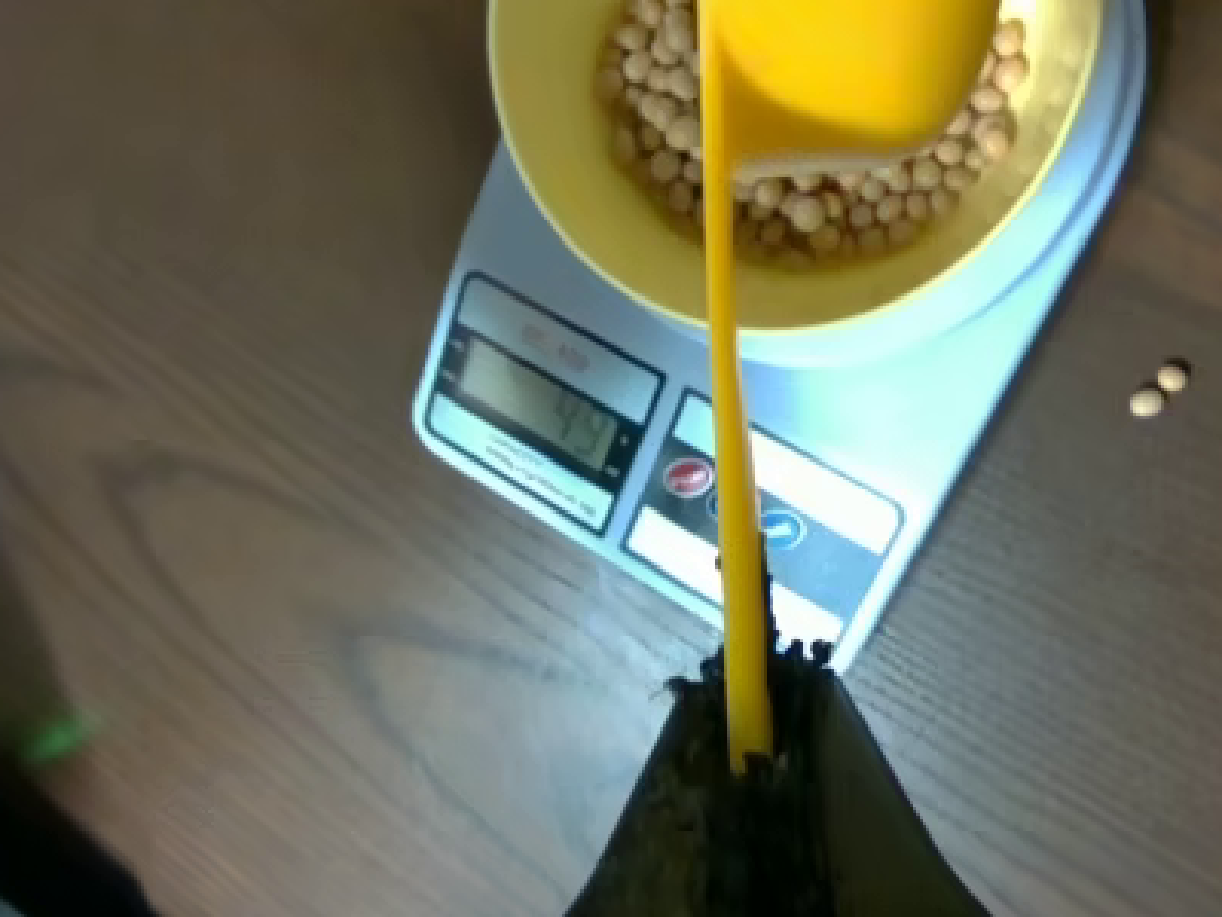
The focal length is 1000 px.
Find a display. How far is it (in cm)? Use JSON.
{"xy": [508, 386], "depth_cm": 28.9}
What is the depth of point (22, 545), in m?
0.391
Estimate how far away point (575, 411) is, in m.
0.283
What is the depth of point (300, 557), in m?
0.347
